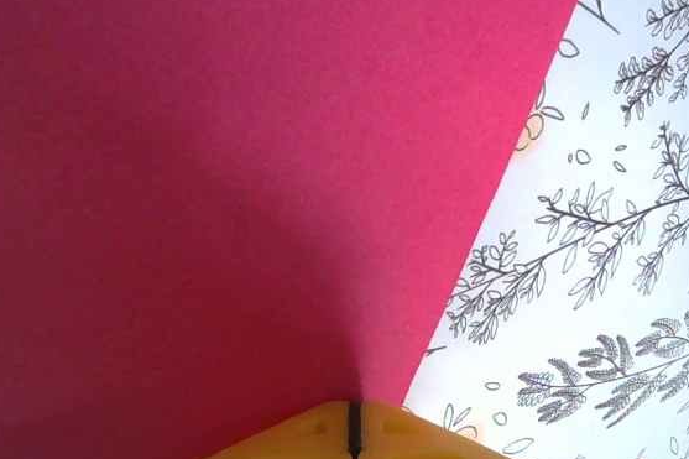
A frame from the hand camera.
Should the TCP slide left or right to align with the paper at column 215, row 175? It's left for the paper at column 215, row 175.
